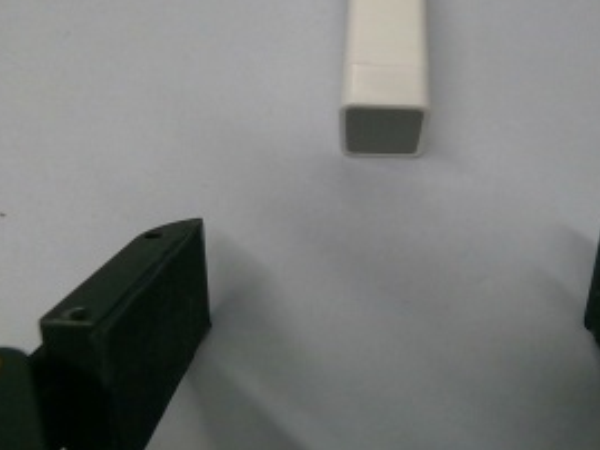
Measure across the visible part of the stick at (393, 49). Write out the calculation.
Physical span ≈ 1.8 cm
Endpoints: (346, 49), (427, 49)
Span in pixels = 427 - 346 = 81 px
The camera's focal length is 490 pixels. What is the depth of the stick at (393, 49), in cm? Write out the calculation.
Depth = focal length · physical span / span in pixels = 490 · 1.8 / 81 = 10.9 cm
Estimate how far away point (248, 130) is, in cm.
12.6
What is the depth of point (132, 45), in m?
0.14
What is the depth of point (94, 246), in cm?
11.0
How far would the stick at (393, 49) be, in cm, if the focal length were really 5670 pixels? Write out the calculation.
Depth = focal length · physical span / span in pixels = 5670 · 1.8 / 81 = 126.0 cm
